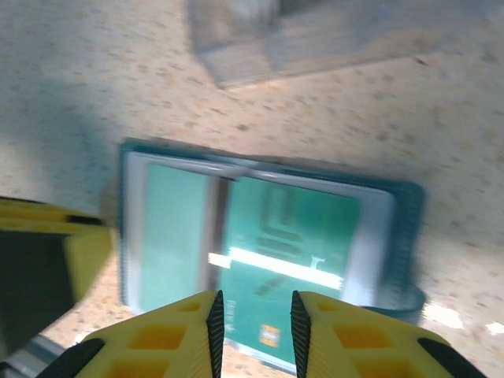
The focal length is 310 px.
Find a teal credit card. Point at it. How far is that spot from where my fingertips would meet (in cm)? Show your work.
Where the fingertips would meet: pixel (257, 306), depth ≈ 9.3 cm
Teal credit card: pixel (289, 234), depth ≈ 13.8 cm
Forward = object depth − fingertip depth = 13.8 − 9.3 = 4.5 cm
Right of the fingertips ≈ 1.5 cm
Down from the fingertips ≈ -1.6 cm
Total distance = √(forward² + right² + down²) = √(4.5² + 1.5² + (-1.6)²) = 5.0 cm
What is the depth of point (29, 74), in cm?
20.4
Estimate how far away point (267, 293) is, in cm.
14.7
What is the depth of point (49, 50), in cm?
19.3
